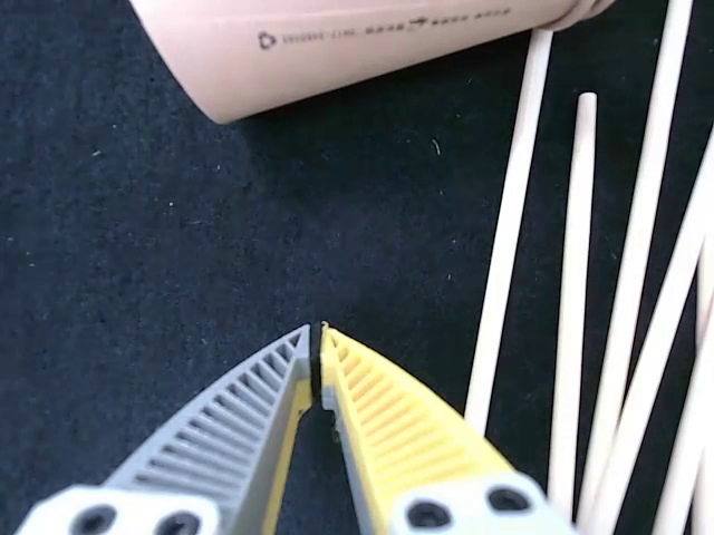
[request] quick check: the spot at pixel (369,427) or the spot at pixel (693,315) closer to cam?
[reply] the spot at pixel (369,427)
[request] Pick the nearer of the spot at pixel (449,511) and the spot at pixel (464,246).
[reply] the spot at pixel (449,511)
[request] depth from camera for the spot at pixel (695,322)
Round it.
[reply] 14 centimetres
[request] How far away does the spot at pixel (300,109) sit from the point where this was shot? Round it.
[reply] 14 centimetres
[request] What distance separates the spot at pixel (650,506) from the camera? Round it.
[reply] 13 centimetres
[request] The spot at pixel (449,511) to the spot at pixel (695,322), how far? Round it.
[reply] 10 centimetres
[request] what is distance between the spot at pixel (300,109) and the spot at pixel (693,315)
Round it.
[reply] 12 centimetres
